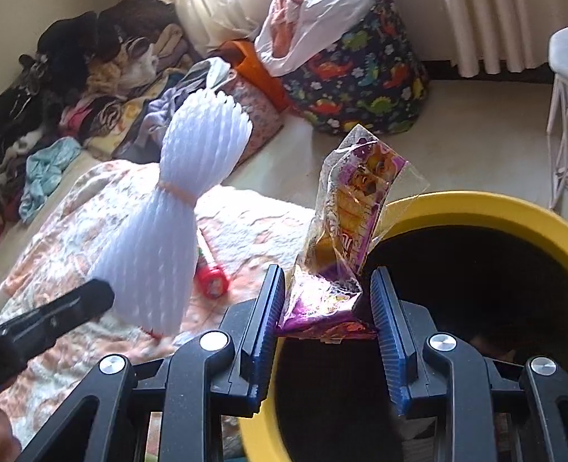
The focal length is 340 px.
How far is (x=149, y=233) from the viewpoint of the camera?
0.170 meters

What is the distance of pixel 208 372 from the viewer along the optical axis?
0.243ft

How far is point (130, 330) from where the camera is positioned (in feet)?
1.176

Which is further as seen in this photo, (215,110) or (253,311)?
(215,110)

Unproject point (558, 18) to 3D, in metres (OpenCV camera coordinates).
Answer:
(0.841, -0.648, 0.645)

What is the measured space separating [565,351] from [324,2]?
40.22 inches

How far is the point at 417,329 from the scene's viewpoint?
8.3 cm

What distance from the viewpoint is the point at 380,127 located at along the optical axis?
1.128 m

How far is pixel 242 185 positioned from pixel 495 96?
1065mm

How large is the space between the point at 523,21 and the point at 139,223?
117.1 cm

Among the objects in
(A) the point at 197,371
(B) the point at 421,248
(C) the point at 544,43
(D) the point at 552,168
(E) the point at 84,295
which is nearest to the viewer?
(A) the point at 197,371

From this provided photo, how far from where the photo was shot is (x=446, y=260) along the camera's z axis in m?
0.264

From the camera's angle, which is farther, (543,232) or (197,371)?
(543,232)

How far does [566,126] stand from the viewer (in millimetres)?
448

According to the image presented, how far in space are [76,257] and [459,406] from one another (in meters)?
0.655

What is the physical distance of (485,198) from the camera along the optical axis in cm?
22.6

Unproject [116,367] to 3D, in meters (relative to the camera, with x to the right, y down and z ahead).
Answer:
(-0.041, 0.034, 0.071)

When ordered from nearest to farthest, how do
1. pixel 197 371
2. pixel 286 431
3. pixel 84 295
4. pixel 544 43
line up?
pixel 197 371, pixel 84 295, pixel 286 431, pixel 544 43

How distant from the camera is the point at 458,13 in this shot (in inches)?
31.62

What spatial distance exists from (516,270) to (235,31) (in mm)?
1711

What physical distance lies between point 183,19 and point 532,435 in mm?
1994

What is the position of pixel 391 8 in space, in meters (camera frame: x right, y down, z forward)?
(0.349, -0.752, 0.937)
